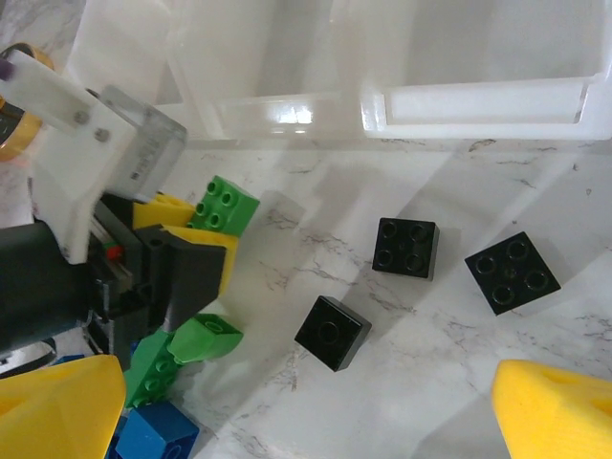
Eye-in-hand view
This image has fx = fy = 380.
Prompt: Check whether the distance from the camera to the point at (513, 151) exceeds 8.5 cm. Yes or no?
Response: Yes

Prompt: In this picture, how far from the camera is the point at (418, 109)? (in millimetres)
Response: About 200 mm

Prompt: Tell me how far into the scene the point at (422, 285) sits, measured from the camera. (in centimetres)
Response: About 22.1 cm

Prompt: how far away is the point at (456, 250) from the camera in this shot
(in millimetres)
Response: About 216 mm

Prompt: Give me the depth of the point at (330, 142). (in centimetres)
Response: About 26.7 cm

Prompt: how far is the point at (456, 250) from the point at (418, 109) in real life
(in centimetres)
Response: About 8.2 cm

